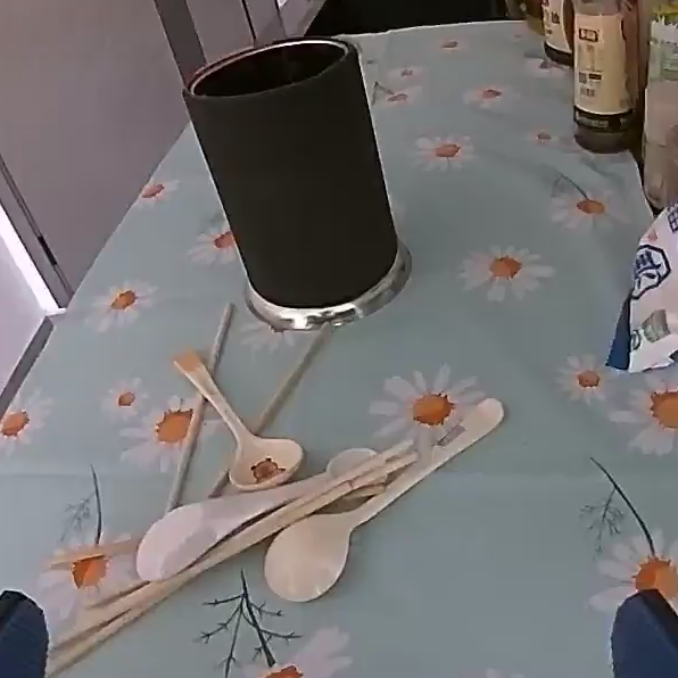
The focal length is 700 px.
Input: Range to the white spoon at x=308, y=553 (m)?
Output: 0.332 m.
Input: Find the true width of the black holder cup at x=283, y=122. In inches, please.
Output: 4.0 in.
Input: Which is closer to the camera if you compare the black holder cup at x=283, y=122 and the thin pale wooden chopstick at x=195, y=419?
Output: The black holder cup.
